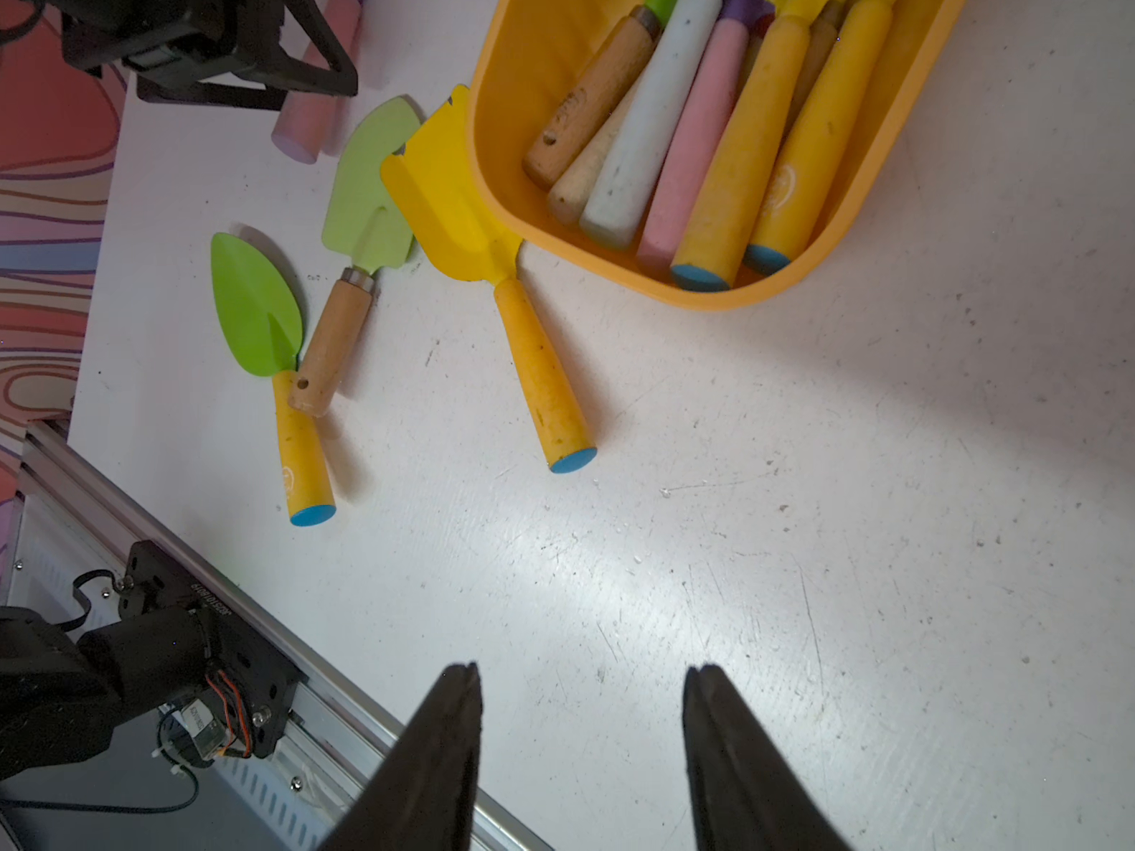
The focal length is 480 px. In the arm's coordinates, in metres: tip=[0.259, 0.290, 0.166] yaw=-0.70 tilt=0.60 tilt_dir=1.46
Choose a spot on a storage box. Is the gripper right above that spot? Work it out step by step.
Storage box: pixel (550, 27)
Where the gripper would land: (706, 536)
Error right in the picture ≈ -0.066 m
Error up in the picture ≈ 0.229 m
Picture right, in the arm's axes = (cos(yaw), sin(yaw)) = (cos(-0.70), sin(-0.70)) = (0.765, -0.644)
Picture up, in the arm's axes = (-sin(yaw), cos(yaw)) = (0.644, 0.765)
Move = error right * picture right + error up * picture up = -0.066 * (0.765, -0.644) + 0.229 * (0.644, 0.765) = (0.097, 0.218) m
New position = tip + move = (0.259, 0.290) + (0.097, 0.218) = (0.356, 0.508) m
Length of the move = sqrt(0.097^2 + 0.218^2) = 0.239 m
Lined up (within 0.02 m)? 0.239 >= 0.02, so no
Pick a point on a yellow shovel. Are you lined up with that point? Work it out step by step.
Yellow shovel: pixel (468, 245)
Where the gripper would land: (706, 536)
Error right in the picture ≈ -0.137 m
Error up in the picture ≈ 0.152 m
Picture right, in the arm's axes = (cos(yaw), sin(yaw)) = (cos(-0.70), sin(-0.70)) = (0.765, -0.644)
Picture up, in the arm's axes = (-sin(yaw), cos(yaw)) = (0.644, 0.765)
Move = error right * picture right + error up * picture up = -0.137 * (0.765, -0.644) + 0.152 * (0.644, 0.765) = (-0.007, 0.205) m
New position = tip + move = (0.259, 0.290) + (-0.007, 0.205) = (0.252, 0.495) m
Length of the move = sqrt((-0.007)^2 + 0.205^2) = 0.205 m
Lined up (within 0.02 m)? 0.205 >= 0.02, so no
